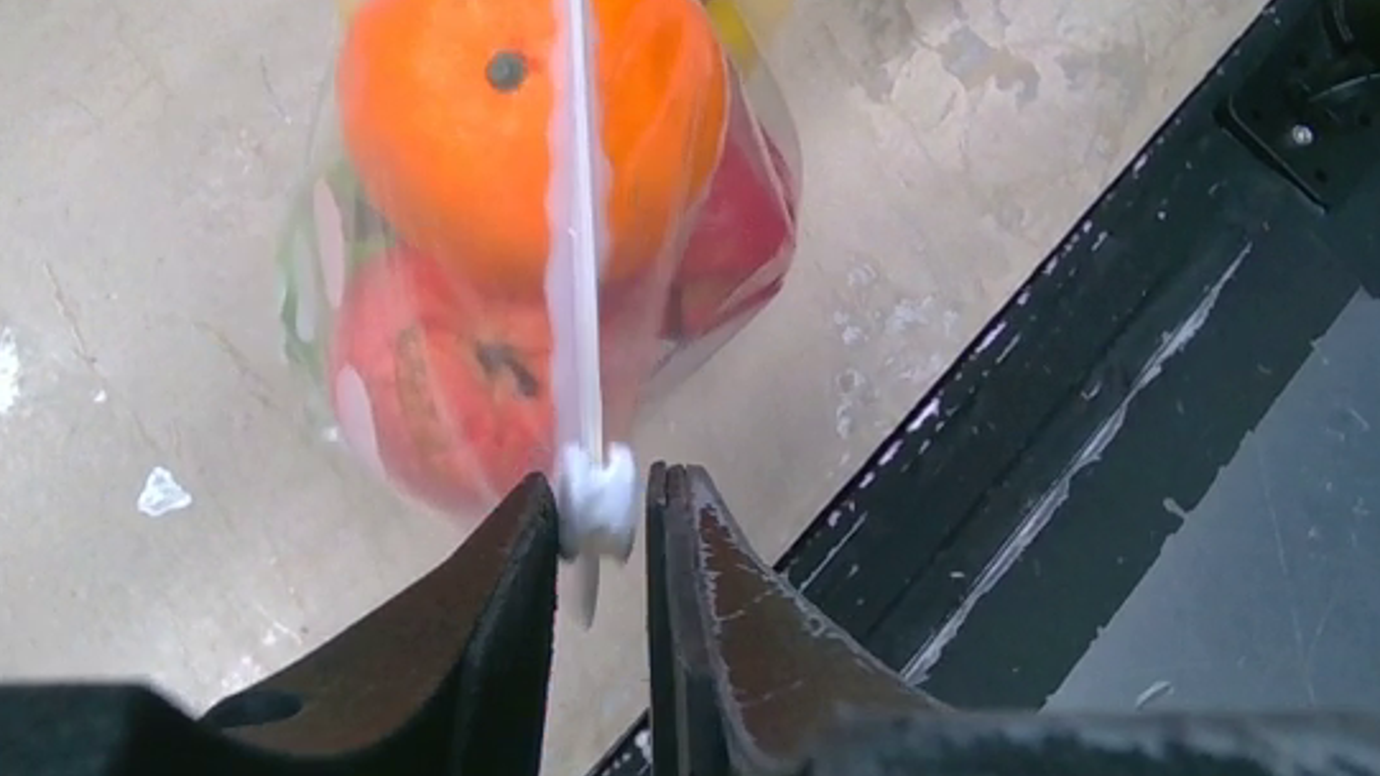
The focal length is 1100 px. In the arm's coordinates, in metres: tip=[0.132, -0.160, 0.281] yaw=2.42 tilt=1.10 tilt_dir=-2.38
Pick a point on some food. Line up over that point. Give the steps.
Food: at (455, 34)
Where the gripper would land: (532, 542)
Error right in the picture ~ -0.026 m
Error up in the picture ~ 0.078 m
Picture right, in the arm's axes = (cos(yaw), sin(yaw)) = (cos(2.42), sin(2.42)) = (-0.751, 0.661)
Picture up, in the arm's axes = (-sin(yaw), cos(yaw)) = (-0.661, -0.751)
Move = error right * picture right + error up * picture up = -0.026 * (-0.751, 0.661) + 0.078 * (-0.661, -0.751) = (-0.032, -0.076) m
Goal = tip + move = (0.132, -0.160) + (-0.032, -0.076) = (0.100, -0.236) m
Length of the move = sqrt((-0.032)**2 + (-0.076)**2) = 0.082 m
Already lined up (within 0.02 m)? 0.082 >= 0.02, so no
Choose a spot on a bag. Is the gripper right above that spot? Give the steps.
Bag: at (544, 213)
Where the gripper would land: (532, 542)
Error right in the picture ~ -0.009 m
Error up in the picture ~ 0.045 m
Picture right, in the arm's axes = (cos(yaw), sin(yaw)) = (cos(2.42), sin(2.42)) = (-0.751, 0.661)
Picture up, in the arm's axes = (-sin(yaw), cos(yaw)) = (-0.661, -0.751)
Move = error right * picture right + error up * picture up = -0.009 * (-0.751, 0.661) + 0.045 * (-0.661, -0.751) = (-0.023, -0.040) m
Goal = tip + move = (0.132, -0.160) + (-0.023, -0.040) = (0.109, -0.200) m
Length of the move = sqrt((-0.023)**2 + (-0.040)**2) = 0.046 m
Lined up (within 0.02 m)? 0.046 >= 0.02, so no
